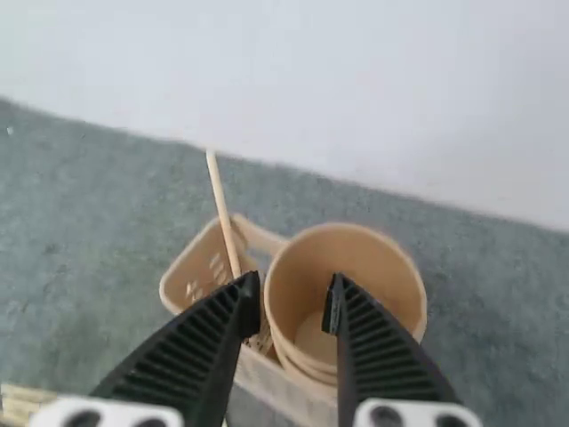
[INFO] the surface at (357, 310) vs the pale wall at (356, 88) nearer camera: the surface at (357, 310)
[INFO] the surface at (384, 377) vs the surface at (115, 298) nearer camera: the surface at (384, 377)
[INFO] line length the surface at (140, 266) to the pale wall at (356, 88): 0.288 m
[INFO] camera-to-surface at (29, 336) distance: 0.399 m
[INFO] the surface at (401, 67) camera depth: 0.371 m
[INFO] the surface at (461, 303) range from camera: 0.382 m
